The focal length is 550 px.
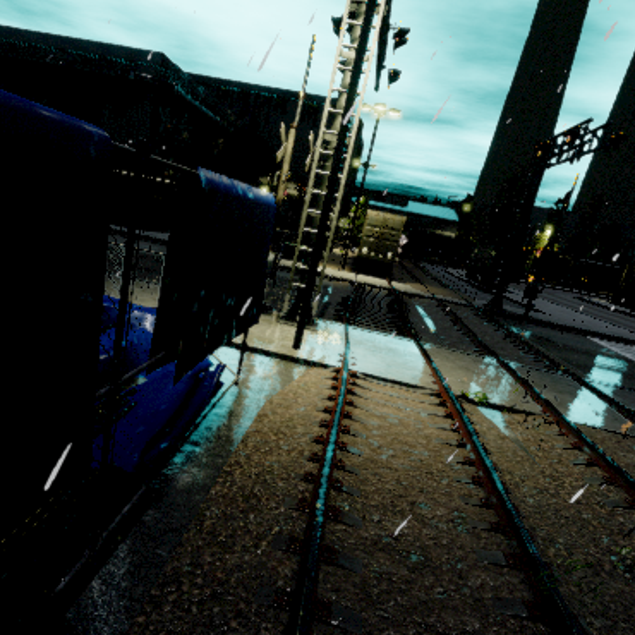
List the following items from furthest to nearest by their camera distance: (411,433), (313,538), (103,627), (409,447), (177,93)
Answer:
(177,93) → (411,433) → (409,447) → (313,538) → (103,627)

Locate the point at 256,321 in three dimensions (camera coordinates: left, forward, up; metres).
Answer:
(1.00, 8.71, -0.11)

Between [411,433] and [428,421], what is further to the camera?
[428,421]

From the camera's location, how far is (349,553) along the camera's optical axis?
15.9ft

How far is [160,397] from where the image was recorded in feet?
23.7

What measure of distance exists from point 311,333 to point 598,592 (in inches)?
391

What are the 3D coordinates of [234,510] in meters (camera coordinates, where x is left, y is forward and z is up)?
(0.84, 5.23, -1.94)

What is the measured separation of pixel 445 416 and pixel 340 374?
219cm

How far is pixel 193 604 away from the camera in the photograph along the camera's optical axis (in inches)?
150

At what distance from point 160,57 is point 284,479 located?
115ft

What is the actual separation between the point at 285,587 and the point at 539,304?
144ft

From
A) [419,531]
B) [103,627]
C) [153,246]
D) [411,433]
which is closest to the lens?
[103,627]

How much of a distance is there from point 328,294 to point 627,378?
12.1 meters

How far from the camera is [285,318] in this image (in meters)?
15.2

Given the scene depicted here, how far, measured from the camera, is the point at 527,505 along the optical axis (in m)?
6.86

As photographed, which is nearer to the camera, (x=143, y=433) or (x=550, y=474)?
(x=143, y=433)

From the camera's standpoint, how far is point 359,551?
493cm

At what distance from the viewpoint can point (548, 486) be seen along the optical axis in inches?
314

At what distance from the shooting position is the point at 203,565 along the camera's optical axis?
4.29 metres

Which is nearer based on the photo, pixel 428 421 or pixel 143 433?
pixel 143 433

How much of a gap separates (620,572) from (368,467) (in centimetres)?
287

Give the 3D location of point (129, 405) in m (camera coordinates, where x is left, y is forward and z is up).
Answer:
(2.55, 7.11, -1.21)

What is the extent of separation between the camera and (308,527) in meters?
5.02
